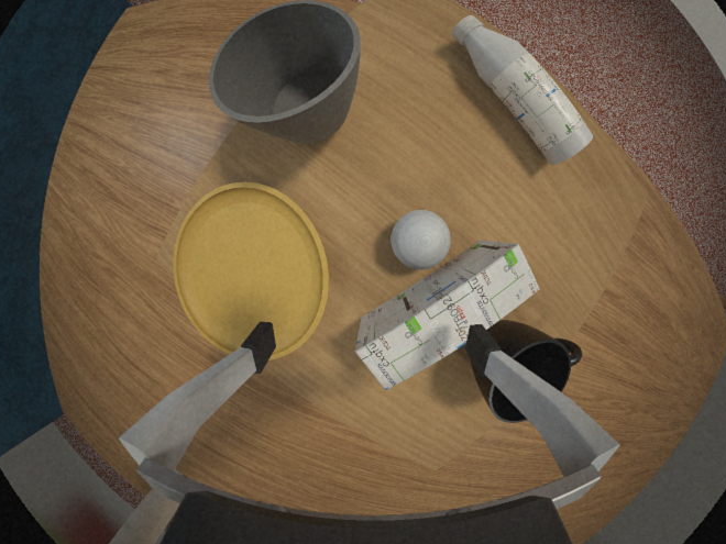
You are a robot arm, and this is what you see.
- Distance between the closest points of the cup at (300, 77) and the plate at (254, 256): 1.5 inches
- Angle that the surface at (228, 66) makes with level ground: 84°
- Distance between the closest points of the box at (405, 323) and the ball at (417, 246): 0.3 inches
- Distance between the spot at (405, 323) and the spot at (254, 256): 5.5 inches
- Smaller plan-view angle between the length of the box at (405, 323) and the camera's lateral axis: 34°
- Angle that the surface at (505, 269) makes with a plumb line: 90°
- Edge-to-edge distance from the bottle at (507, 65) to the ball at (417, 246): 4.4 inches
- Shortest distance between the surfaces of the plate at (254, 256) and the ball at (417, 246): 2.0 inches
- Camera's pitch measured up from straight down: 10°
